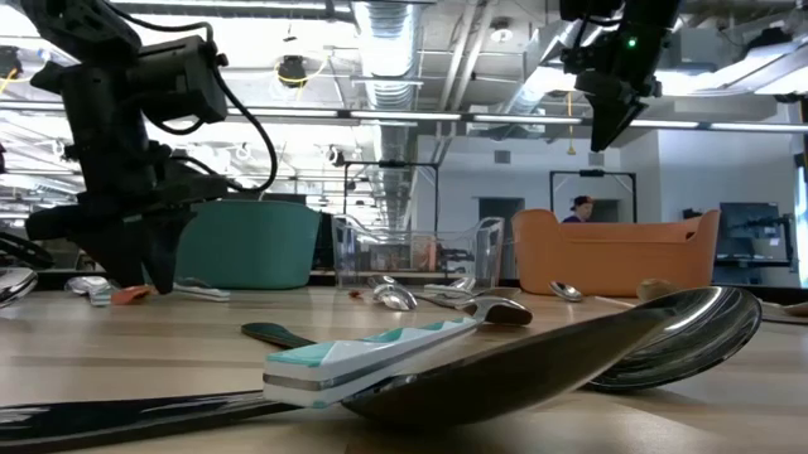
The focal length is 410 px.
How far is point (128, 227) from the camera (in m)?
0.35
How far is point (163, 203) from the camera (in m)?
0.34
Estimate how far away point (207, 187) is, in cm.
35.6
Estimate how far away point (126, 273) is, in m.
0.39
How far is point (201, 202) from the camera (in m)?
0.35
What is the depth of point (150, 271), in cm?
37.2
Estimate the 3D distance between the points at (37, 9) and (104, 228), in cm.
19.6
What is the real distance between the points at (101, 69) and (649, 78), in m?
0.58
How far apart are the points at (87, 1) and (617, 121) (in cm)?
56.6
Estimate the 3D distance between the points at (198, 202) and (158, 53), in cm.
15.0
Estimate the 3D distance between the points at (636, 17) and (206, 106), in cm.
47.6
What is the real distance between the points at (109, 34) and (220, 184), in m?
0.15
